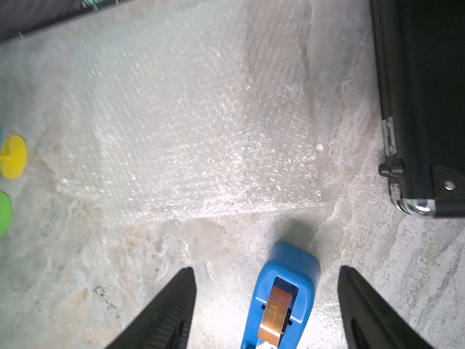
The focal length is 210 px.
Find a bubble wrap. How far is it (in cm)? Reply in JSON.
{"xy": [187, 137], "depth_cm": 28.3}
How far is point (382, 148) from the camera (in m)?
0.22
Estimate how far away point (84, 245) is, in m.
0.32
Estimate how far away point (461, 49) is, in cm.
16.0
